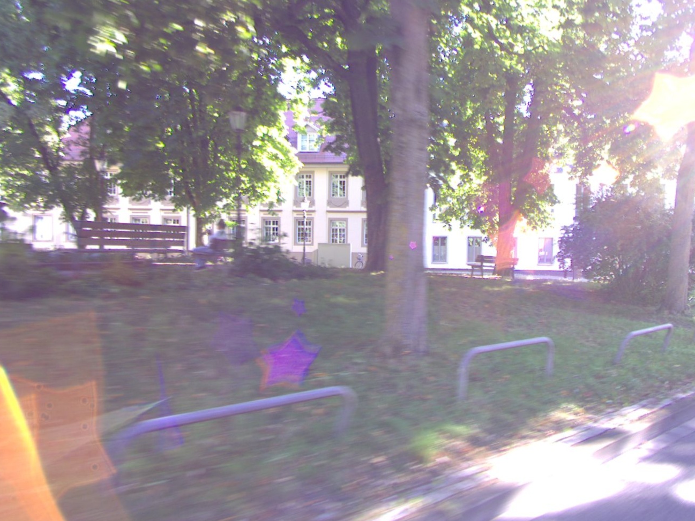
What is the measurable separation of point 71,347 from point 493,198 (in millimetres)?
22175

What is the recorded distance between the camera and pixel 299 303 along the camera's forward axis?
305 inches

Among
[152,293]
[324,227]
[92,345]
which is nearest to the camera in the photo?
[92,345]

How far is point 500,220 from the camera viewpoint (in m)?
24.3

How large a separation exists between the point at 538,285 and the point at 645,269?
2807 mm

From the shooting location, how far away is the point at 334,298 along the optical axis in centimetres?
854

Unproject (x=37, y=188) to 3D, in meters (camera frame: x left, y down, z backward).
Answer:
(12.07, -2.69, -21.13)

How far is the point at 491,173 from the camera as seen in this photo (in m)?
24.1

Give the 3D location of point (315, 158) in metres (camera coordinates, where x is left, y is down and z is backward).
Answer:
(2.33, -7.25, -39.44)

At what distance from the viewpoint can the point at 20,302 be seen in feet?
19.4

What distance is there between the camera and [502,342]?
7.02m

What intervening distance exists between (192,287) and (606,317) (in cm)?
753

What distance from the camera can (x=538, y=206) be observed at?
24.0 m

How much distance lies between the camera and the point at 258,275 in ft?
32.6

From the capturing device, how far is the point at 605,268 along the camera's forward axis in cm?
1351

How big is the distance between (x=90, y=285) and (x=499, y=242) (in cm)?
2038

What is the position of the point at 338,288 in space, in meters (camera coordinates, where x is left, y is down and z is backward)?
(0.15, 0.47, -9.30)

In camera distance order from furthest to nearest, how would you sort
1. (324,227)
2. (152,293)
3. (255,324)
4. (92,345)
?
(324,227) → (152,293) → (255,324) → (92,345)

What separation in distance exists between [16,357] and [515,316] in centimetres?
737

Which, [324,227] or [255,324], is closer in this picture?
[255,324]

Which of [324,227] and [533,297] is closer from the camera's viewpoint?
[533,297]

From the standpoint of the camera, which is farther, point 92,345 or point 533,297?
point 533,297

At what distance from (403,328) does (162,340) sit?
255 centimetres
